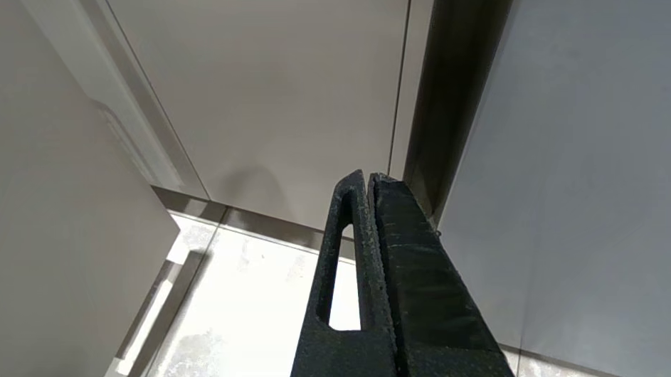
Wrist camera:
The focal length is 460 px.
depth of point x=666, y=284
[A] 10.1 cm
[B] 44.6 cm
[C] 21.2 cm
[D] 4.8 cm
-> B
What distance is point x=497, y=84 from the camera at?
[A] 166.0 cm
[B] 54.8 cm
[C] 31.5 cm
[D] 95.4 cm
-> C
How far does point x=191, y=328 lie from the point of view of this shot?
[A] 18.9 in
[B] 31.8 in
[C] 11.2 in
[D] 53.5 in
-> B
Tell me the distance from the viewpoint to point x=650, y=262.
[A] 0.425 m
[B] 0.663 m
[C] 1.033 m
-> A
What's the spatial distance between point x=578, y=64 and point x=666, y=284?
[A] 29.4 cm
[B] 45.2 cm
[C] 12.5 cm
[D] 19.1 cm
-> A
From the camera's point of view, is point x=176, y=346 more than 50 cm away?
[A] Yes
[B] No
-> A
